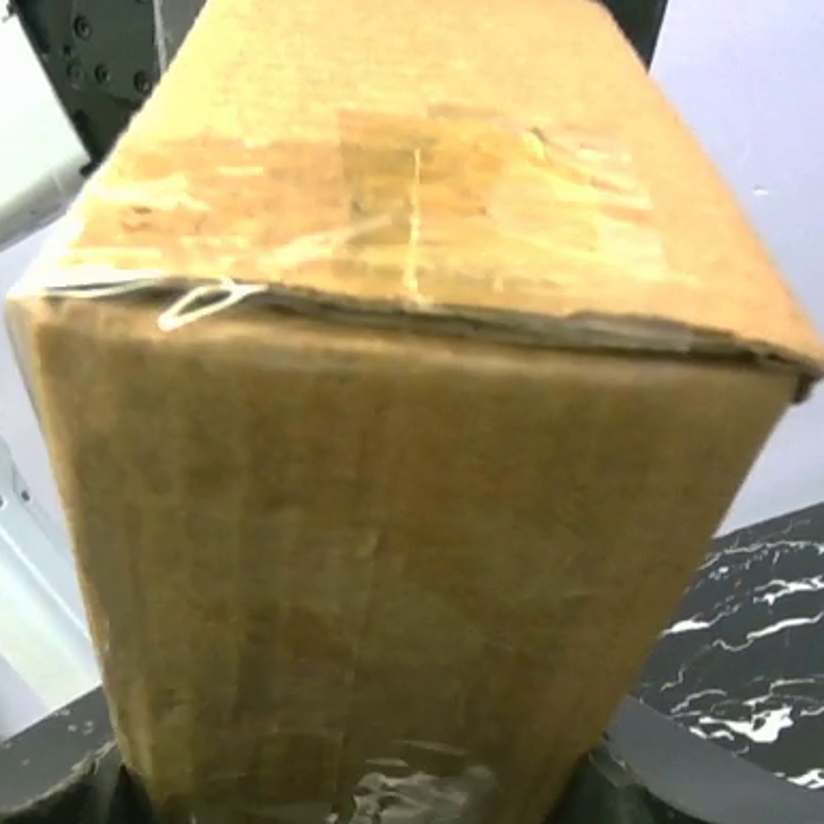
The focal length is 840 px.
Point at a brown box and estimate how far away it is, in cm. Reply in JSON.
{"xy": [416, 349], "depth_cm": 5.8}
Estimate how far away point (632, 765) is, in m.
0.087
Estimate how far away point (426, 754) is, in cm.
8.9
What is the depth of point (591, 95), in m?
0.085
